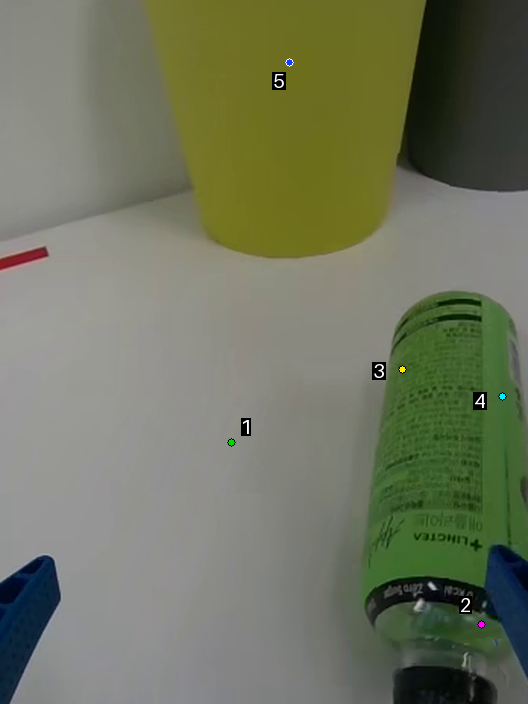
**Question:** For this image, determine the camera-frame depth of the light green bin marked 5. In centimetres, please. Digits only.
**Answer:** 36.1

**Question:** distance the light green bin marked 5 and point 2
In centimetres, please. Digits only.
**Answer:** 31.7

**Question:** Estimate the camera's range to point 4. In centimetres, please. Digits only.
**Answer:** 24.4

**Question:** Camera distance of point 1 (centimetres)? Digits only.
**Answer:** 31.3

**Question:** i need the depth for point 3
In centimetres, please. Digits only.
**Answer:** 27.3

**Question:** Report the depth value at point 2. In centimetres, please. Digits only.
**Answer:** 17.8

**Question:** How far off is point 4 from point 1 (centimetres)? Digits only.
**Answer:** 13.9

